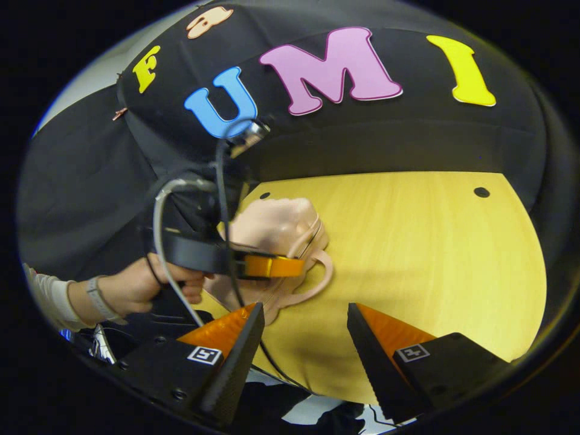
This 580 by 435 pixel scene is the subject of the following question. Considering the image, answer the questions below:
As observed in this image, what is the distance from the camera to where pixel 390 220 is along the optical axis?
0.456 m

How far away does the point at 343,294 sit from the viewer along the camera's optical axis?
356mm

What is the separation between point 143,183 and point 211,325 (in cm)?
95.6

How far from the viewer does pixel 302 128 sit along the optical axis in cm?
59.3

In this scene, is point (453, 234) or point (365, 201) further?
point (365, 201)

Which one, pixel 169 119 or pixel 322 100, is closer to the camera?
pixel 322 100

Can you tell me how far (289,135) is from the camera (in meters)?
0.633

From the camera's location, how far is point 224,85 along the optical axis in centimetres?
50.8

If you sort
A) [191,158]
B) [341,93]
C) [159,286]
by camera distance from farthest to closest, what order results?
[191,158]
[341,93]
[159,286]

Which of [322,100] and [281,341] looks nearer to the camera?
[281,341]

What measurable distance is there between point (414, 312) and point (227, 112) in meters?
0.876

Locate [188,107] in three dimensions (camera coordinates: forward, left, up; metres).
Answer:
(0.604, 0.440, 0.531)

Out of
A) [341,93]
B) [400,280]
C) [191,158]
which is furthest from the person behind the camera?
[191,158]

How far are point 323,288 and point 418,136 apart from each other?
1.843ft

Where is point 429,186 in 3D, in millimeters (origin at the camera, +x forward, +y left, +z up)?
(475, -430, 114)

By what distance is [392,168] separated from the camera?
59.2 cm

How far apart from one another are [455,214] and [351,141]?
1.354ft

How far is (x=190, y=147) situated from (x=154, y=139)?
228 mm

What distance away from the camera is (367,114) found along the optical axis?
45.9 cm

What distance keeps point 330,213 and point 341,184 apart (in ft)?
0.565

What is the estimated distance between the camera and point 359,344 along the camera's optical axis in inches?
3.61

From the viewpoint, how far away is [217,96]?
1.820ft

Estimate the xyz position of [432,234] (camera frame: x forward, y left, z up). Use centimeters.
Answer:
(35.7, -33.1, -4.2)
